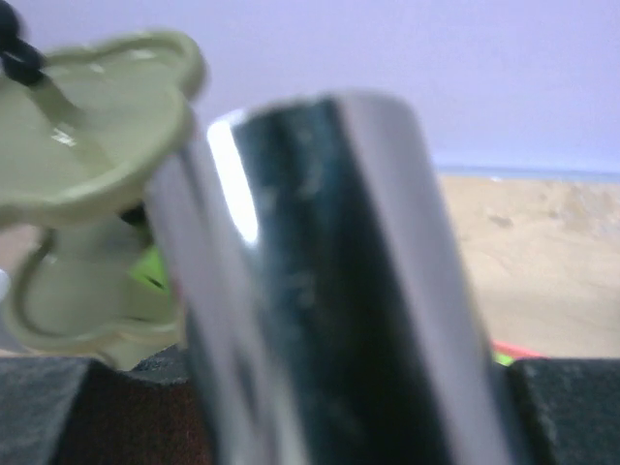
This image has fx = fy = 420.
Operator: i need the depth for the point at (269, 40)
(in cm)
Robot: 49.5 centimetres
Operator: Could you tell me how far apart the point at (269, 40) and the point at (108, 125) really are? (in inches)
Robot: 11.3 inches
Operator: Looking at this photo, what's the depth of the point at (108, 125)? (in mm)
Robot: 269 millimetres
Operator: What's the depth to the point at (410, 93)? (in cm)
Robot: 49.5 centimetres
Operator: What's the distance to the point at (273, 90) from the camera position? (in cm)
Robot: 54.4 centimetres
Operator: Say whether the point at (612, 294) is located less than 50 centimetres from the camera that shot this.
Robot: yes
